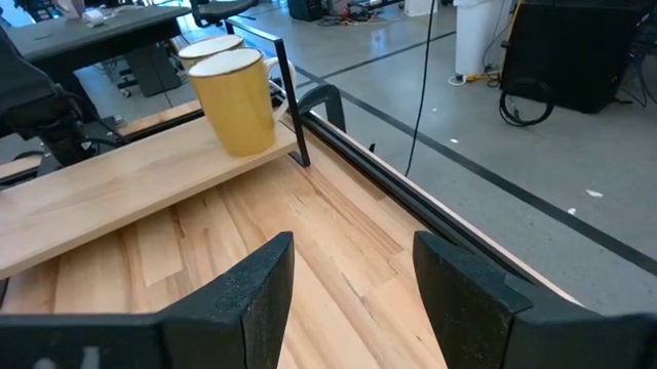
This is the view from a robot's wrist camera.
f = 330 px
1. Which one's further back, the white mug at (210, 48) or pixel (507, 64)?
pixel (507, 64)
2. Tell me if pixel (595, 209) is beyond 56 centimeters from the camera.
yes
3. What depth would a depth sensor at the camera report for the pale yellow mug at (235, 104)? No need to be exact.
40 centimeters
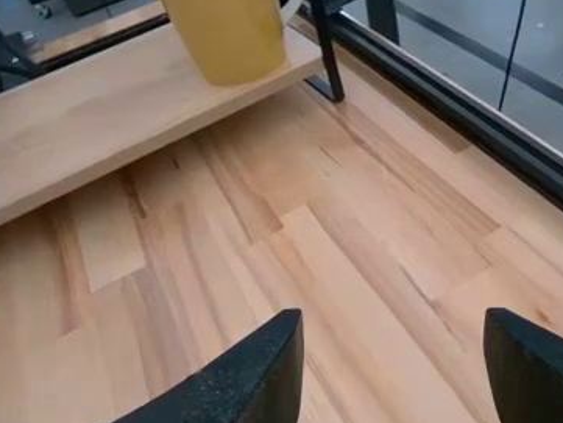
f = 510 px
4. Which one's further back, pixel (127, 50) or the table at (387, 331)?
pixel (127, 50)
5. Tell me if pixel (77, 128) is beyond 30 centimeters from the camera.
yes
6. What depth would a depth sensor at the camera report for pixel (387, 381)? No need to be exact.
26 centimeters
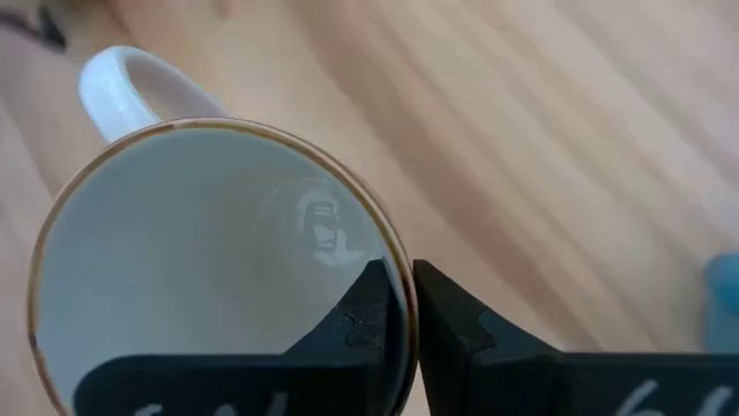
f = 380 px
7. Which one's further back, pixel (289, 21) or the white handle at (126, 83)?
pixel (289, 21)
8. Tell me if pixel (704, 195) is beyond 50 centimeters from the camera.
no
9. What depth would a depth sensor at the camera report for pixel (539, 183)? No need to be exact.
23 centimeters
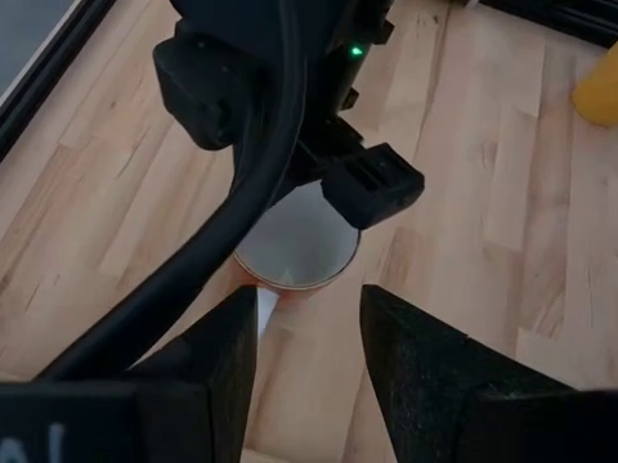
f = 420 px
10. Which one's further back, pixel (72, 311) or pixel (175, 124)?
pixel (175, 124)
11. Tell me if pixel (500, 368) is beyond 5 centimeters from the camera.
yes
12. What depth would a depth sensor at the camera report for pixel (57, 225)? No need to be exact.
37 centimeters
